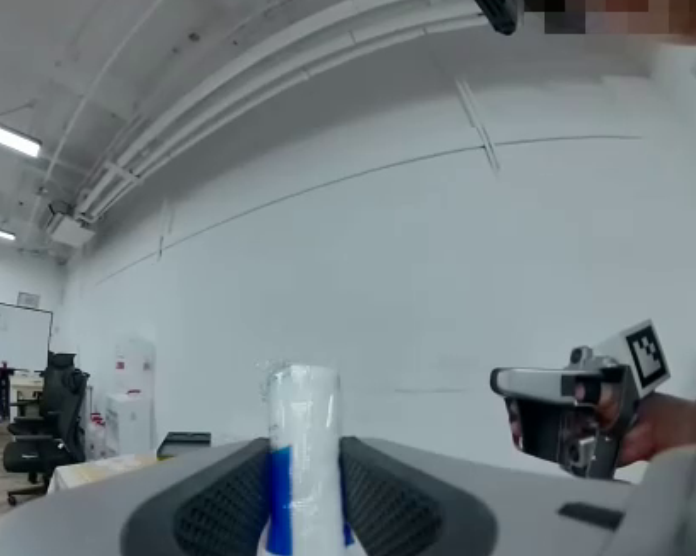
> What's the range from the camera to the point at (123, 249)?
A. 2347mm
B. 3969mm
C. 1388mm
A
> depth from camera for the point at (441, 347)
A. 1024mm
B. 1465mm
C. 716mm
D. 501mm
A
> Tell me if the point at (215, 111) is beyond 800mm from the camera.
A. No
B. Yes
B
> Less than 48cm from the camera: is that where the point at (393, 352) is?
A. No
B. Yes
A
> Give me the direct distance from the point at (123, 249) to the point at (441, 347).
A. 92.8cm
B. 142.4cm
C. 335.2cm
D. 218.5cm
C
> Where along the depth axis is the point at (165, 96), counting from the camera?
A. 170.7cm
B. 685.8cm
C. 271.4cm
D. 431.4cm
A
